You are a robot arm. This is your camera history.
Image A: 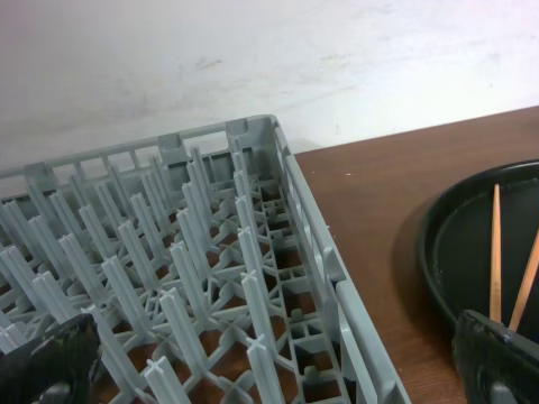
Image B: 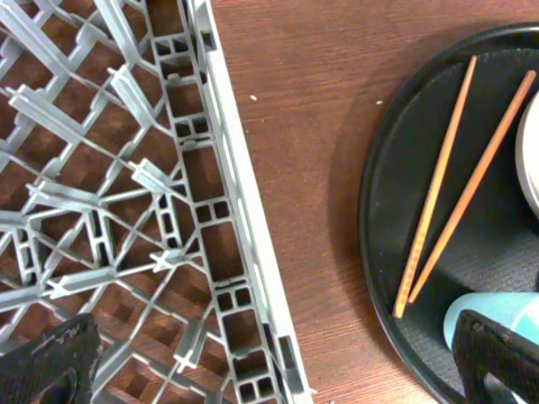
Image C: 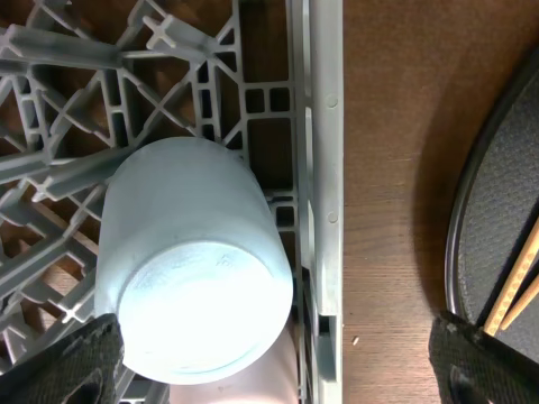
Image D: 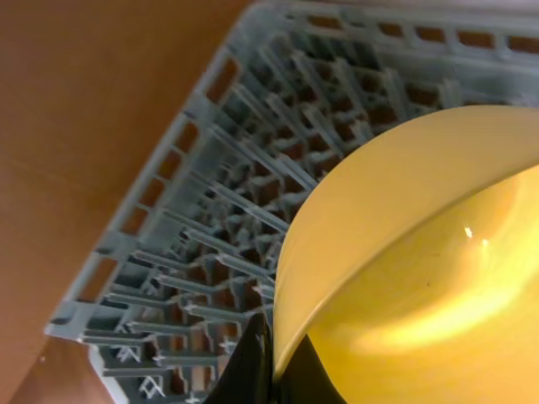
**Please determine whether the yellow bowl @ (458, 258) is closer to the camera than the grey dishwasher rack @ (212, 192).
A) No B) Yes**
B

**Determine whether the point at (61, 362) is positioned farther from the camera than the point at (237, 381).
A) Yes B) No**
A

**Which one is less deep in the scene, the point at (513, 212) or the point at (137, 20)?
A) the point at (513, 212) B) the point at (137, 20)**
A

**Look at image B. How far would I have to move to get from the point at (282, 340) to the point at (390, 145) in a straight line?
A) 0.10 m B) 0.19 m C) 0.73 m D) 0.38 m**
B

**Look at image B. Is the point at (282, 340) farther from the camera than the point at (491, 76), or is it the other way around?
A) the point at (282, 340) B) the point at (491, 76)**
B

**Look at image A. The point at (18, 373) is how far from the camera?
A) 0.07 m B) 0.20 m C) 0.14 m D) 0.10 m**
A

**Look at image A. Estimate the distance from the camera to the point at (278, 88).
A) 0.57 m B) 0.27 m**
A

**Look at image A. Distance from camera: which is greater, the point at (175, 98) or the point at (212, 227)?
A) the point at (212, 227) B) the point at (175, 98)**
B

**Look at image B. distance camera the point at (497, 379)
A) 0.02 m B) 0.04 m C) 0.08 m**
C

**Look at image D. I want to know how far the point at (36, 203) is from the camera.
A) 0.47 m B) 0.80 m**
A

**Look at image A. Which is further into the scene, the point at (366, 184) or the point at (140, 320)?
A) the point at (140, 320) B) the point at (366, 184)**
B

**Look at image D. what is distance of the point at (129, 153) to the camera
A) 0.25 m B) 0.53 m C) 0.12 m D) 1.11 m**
B

